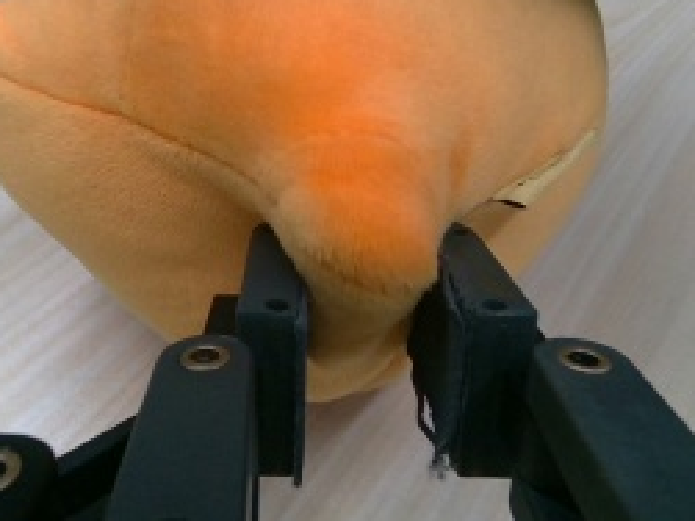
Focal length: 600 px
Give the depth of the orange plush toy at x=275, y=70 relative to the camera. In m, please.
0.096 meters
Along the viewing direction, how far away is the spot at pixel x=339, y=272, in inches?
3.3 inches
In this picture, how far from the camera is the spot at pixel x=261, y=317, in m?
0.077 meters
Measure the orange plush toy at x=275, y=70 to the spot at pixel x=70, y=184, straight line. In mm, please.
42 millimeters
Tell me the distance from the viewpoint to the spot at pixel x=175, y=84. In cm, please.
10.0 centimeters
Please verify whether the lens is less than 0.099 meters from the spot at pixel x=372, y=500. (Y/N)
N
